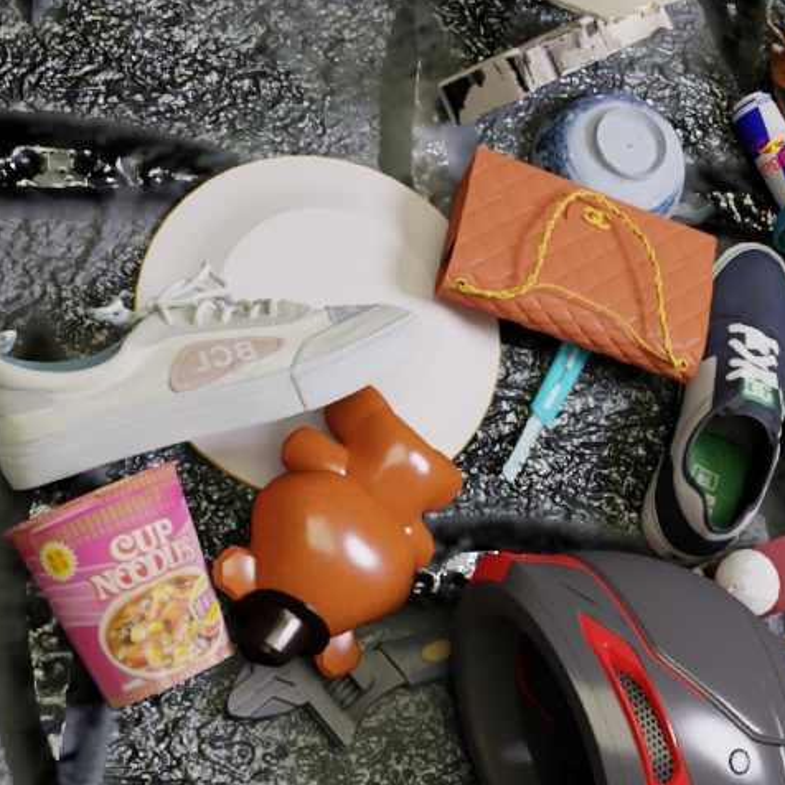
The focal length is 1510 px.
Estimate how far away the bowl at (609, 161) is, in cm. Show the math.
Edges: (538, 136), (683, 191)
Physical span ≈ 10.6 cm
Span in the image = √((683 - 538)² + (191 - 136)²) = 155 px
Distance = focal length × physical span / span in the image = 1510 × 10.6 / 155 = 103.3 cm
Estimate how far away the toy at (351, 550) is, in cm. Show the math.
Edges: (396, 413), (249, 662)
Physical span ≈ 16.2 cm
Span in the image = √((396 - 249)² + (662 - 413)²) = 289 px
Distance = focal length × physical span / span in the image = 1510 × 16.2 / 289 = 84.6 cm
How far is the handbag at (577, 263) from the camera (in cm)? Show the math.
Edges: (451, 217), (709, 313)
Physical span ≈ 17.7 cm
Span in the image = √((709 - 451)² + (313 - 217)²) = 275 px
Distance = focal length × physical span / span in the image = 1510 × 17.7 / 275 = 97.2 cm
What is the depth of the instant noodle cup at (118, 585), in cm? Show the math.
Edges: (87, 494), (167, 690)
Physical span ≈ 11.2 cm
Span in the image = √((167 - 87)² + (690 - 494)²) = 212 px
Distance = focal length × physical span / span in the image = 1510 × 11.2 / 212 = 79.8 cm
